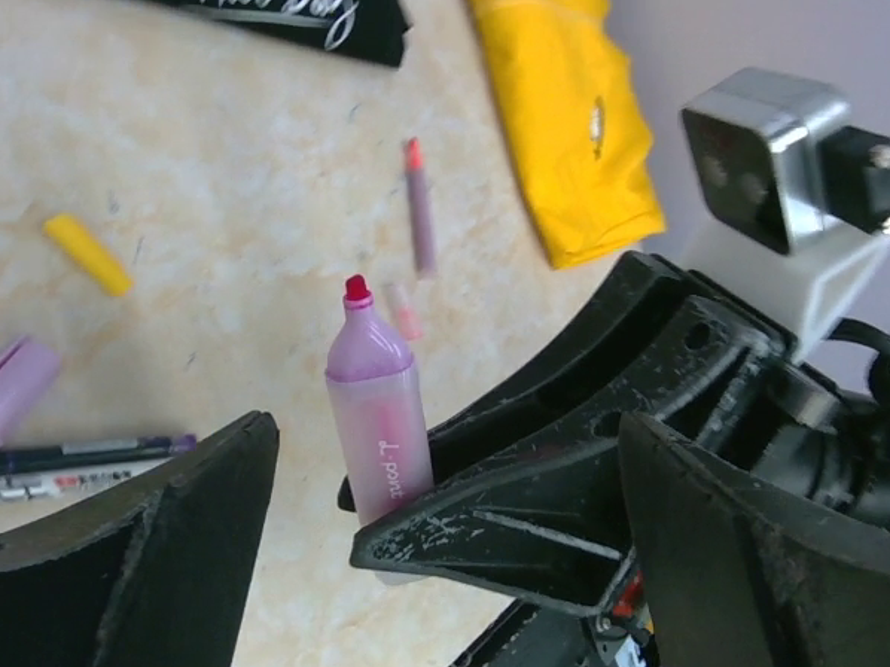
Operator: Which of the yellow cap at <69, 233> or the purple cap at <6, 389> has the larger y coordinate if y increases downward in the image?
Robot: the purple cap
Operator: Moving sideways at a steady speed, the yellow cap at <69, 233> would exit the picture slowest by heading which way, left or right?
Robot: right
Operator: If you pan a magnifier upward starting at the photo's bottom edge, which of the yellow cap at <69, 233> or the purple cap at <6, 389> does it pass over first?
Robot: the purple cap
